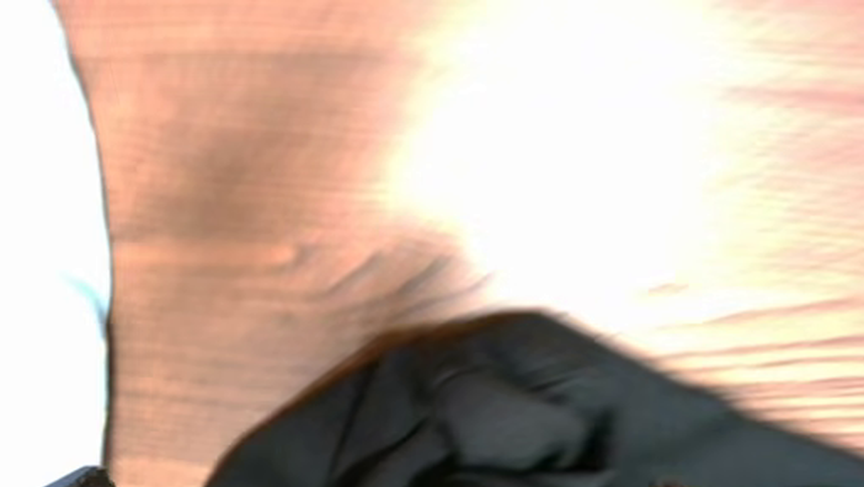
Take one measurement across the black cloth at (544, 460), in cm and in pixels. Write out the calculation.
Actual size: about 32.4 cm
Opposite edges: (224, 460), (861, 460)
Apparent size = 861 - 224 = 637 px
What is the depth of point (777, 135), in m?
0.241
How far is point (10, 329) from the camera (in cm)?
25.5
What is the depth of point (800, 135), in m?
0.241
